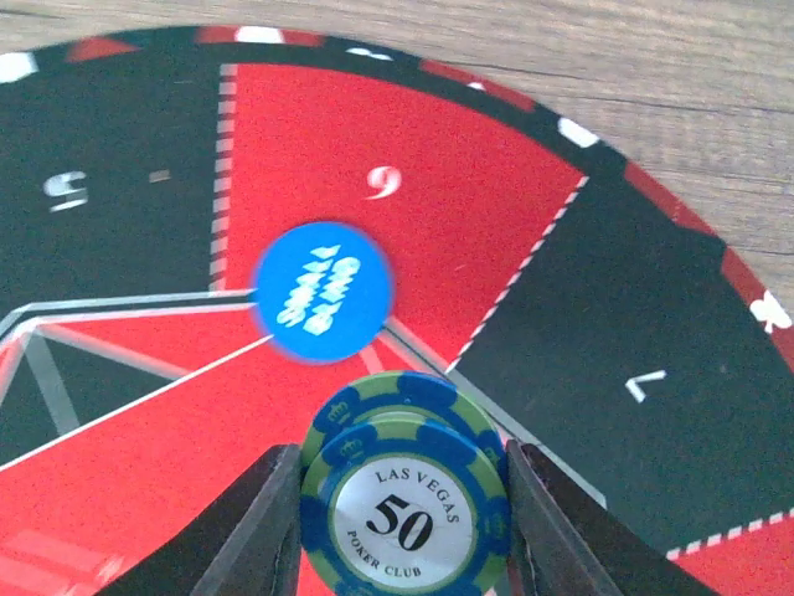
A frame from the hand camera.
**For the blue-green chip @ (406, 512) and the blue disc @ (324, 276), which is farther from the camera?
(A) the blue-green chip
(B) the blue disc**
B

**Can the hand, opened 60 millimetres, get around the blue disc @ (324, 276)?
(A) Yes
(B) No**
A

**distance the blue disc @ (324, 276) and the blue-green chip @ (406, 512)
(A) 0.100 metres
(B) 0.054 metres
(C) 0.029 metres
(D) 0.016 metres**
A

